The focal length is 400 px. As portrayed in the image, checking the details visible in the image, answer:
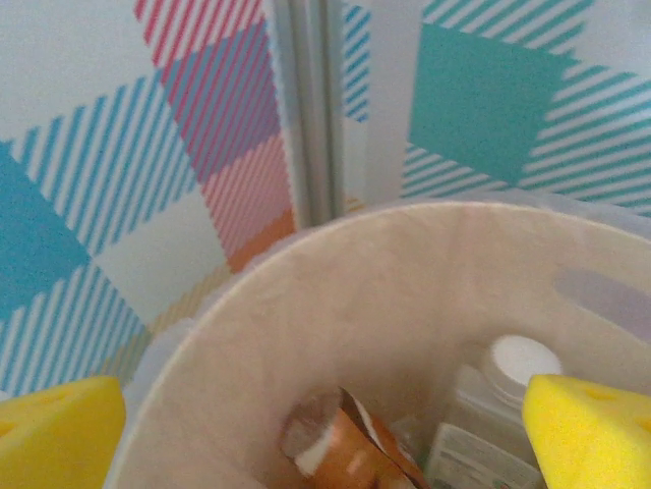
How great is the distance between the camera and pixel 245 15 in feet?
0.833

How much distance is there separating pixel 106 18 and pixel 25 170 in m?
0.085

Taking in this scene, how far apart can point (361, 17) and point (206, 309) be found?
21.9cm

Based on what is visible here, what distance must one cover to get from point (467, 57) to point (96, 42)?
0.203 metres

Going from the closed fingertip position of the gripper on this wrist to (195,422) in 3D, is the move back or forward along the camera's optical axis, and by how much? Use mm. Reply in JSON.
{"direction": "forward", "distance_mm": 69}

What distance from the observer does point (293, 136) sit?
0.342 meters

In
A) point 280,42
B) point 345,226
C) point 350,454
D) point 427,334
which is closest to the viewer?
point 345,226

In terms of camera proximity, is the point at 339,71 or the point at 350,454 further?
the point at 339,71

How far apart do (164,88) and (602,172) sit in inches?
10.18

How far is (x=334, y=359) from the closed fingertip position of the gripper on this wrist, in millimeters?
156

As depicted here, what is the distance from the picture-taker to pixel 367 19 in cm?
26.4

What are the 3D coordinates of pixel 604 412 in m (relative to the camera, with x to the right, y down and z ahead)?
(0.050, 0.029, 0.070)

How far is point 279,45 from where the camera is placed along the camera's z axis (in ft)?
0.924

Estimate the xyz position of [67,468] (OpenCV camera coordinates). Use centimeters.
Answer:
(-4.7, 4.2, 7.4)

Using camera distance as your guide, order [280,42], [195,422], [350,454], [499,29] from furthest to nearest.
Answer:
1. [280,42]
2. [350,454]
3. [499,29]
4. [195,422]

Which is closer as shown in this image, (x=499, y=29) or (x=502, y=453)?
(x=499, y=29)

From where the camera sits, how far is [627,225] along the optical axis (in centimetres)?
18.2

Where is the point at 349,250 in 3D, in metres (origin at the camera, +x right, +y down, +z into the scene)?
(0.015, 0.002, 0.196)

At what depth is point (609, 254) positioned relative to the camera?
178 mm

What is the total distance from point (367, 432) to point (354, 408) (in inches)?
0.65

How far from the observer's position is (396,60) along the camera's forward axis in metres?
0.269

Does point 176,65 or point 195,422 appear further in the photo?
point 176,65

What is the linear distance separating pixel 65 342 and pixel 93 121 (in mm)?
150

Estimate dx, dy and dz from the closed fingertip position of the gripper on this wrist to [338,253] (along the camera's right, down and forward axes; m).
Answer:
(0.008, -0.032, 0.101)

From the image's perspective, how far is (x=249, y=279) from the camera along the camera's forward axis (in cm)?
17.2

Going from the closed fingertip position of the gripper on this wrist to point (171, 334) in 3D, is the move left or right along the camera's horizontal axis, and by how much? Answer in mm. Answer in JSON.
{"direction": "left", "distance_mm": 59}

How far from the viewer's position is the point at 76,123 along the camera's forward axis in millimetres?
206
